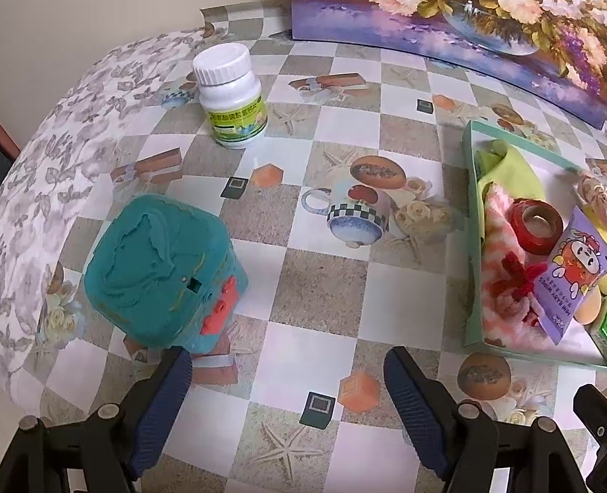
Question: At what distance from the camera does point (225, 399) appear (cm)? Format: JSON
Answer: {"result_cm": 19.4}

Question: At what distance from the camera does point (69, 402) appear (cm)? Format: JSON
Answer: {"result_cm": 18.6}

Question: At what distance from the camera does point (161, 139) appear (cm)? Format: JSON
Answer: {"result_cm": 31.6}

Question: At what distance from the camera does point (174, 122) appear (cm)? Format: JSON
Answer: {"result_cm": 32.8}

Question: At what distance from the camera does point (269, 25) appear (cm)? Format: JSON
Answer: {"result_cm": 42.4}

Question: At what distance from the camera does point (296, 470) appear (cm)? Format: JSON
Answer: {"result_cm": 16.8}

